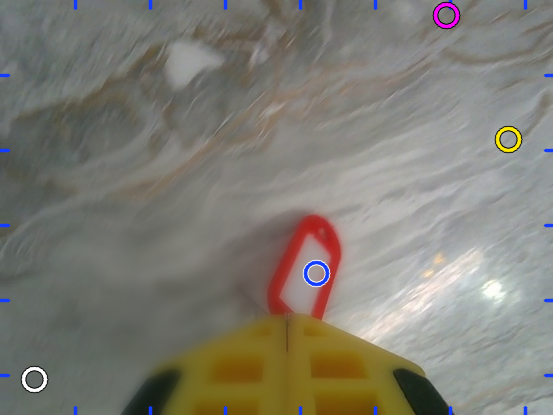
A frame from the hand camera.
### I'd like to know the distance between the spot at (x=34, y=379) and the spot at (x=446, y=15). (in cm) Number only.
21.6

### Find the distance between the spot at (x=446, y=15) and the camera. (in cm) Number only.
14.3

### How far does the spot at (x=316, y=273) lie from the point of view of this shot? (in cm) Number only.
12.5

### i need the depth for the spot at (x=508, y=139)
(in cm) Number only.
14.3

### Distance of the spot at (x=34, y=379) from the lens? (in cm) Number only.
12.1

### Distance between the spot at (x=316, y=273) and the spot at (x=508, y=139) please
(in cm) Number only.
10.1

